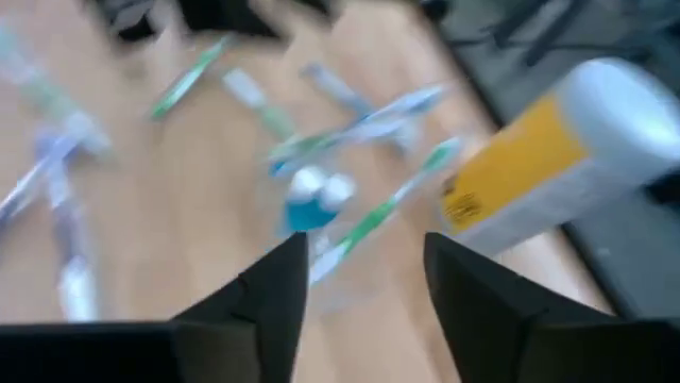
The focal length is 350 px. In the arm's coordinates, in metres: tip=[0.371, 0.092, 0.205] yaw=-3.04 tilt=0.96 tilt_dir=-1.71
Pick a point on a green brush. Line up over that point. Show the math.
Green brush: pixel (447, 150)
Where the gripper would land: (265, 344)
Offset right in the image ≈ 0.095 m
Offset up in the image ≈ 0.116 m
Image right, in the arm's axes = (cos(yaw), sin(yaw)) = (cos(-3.04), sin(-3.04)) = (-0.995, -0.101)
Image up, in the arm's axes = (-sin(yaw), cos(yaw)) = (0.101, -0.995)
Move = offset right × image right + offset up × image up = 0.095 × (-0.995, -0.101) + 0.116 × (0.101, -0.995) = (-0.083, -0.125) m
New position = tip + move = (0.371, 0.092) + (-0.083, -0.125) = (0.288, -0.033) m
Length of the move = √((-0.083)² + (-0.125)²) = 0.150 m
Lined up already (within 0.02 m)? 0.150 ≥ 0.02, so no
